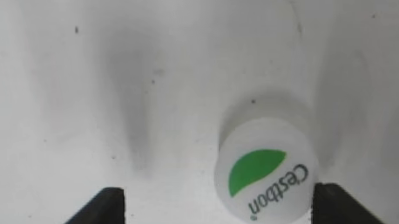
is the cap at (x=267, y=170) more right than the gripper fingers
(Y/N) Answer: Y.
